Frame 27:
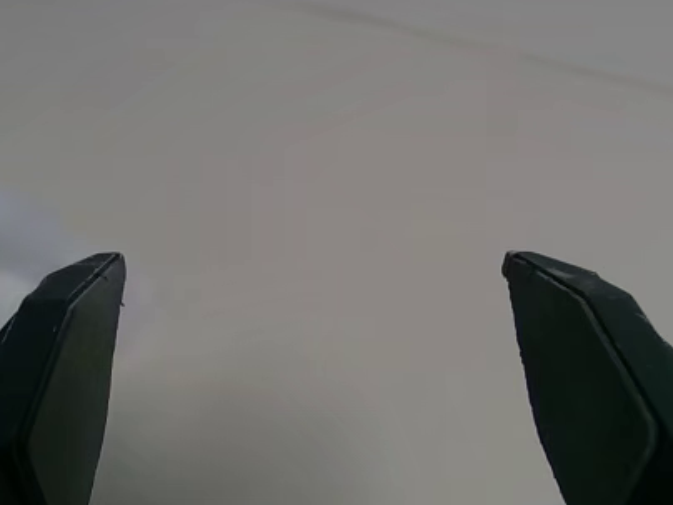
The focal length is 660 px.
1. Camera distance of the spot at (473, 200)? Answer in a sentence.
From where the picture was taken, the spot at (473, 200) is about 378 mm away.
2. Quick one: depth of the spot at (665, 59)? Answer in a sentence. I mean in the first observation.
The range from the camera to the spot at (665, 59) is 495 mm.
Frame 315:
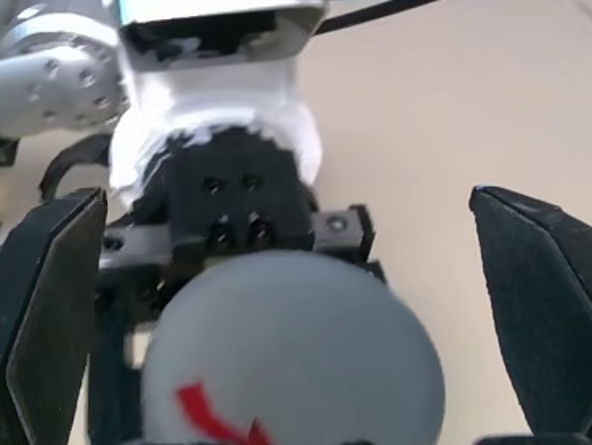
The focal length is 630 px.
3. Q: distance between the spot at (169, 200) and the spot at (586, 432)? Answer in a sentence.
The estimated distance from the spot at (586, 432) to the spot at (169, 200) is 119 mm.
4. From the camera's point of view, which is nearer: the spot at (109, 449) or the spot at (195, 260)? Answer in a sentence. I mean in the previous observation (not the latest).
Of the spot at (109, 449) and the spot at (195, 260), the shallower in depth is the spot at (109, 449).
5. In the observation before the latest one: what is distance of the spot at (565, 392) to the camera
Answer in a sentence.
By my estimate, the spot at (565, 392) is 104 mm from the camera.
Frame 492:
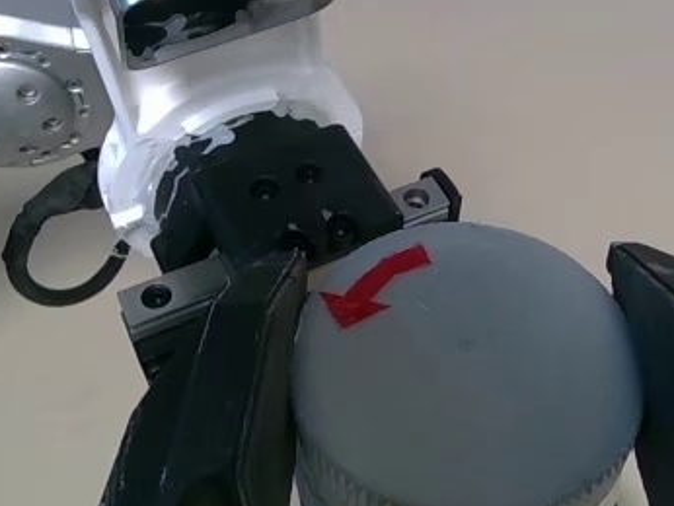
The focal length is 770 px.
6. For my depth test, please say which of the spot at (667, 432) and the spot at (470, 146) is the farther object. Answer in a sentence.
Ranking the spot at (667, 432) and the spot at (470, 146) by depth, the farther comes out as the spot at (470, 146).
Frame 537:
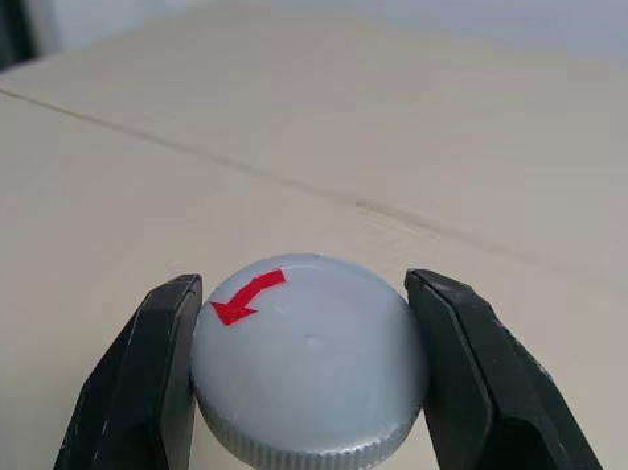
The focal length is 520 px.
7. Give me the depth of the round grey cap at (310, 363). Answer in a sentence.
By my estimate, the round grey cap at (310, 363) is 103 mm from the camera.
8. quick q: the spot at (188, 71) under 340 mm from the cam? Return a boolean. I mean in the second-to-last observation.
True
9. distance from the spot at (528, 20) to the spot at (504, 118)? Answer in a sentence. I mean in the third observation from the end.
Measured point to point, the spot at (528, 20) and the spot at (504, 118) are 217 mm apart.
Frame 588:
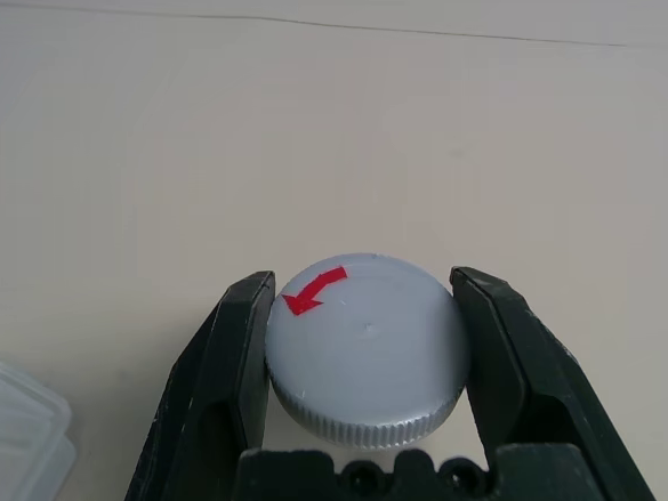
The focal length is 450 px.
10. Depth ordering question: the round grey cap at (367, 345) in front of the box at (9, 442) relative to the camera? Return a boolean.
True
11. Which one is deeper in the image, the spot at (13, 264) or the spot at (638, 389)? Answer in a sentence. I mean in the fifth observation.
Of the spot at (638, 389) and the spot at (13, 264), the one with the larger depth is the spot at (13, 264).
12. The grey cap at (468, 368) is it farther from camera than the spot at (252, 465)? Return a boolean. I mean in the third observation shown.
True
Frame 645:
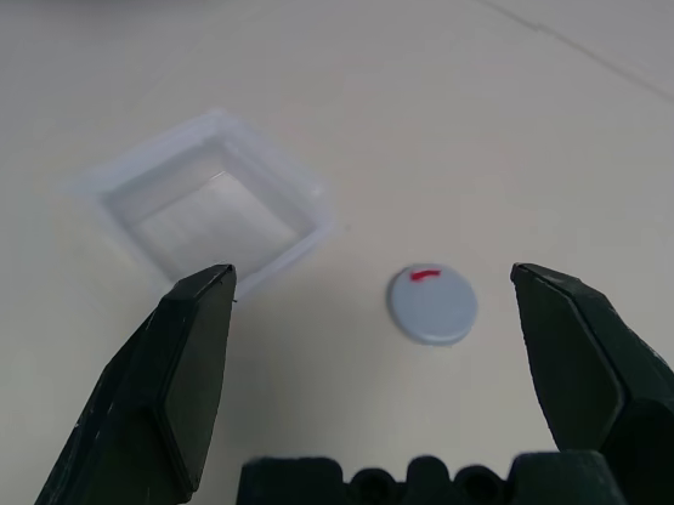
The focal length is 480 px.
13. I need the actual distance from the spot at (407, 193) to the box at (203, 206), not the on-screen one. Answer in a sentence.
Taking depth into account, the spot at (407, 193) and the box at (203, 206) are 137 mm apart.
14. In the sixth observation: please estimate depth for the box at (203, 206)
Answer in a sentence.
The estimated depth of the box at (203, 206) from the camera is 315 mm.
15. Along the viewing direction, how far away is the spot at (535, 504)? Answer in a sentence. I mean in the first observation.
From where the picture was taken, the spot at (535, 504) is about 257 mm away.
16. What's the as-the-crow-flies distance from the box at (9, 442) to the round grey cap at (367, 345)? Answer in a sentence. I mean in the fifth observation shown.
A string stretched from the box at (9, 442) to the round grey cap at (367, 345) would measure 126 mm.
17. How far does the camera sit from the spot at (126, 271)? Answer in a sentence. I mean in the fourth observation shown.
The spot at (126, 271) appears at a camera distance of 401 mm.
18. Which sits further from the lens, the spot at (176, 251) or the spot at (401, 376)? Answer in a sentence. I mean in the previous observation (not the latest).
Between the spot at (176, 251) and the spot at (401, 376), the one that lies farther from the camera is the spot at (176, 251).
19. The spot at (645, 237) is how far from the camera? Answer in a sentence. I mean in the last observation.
The camera sees the spot at (645, 237) at a depth of 320 mm.
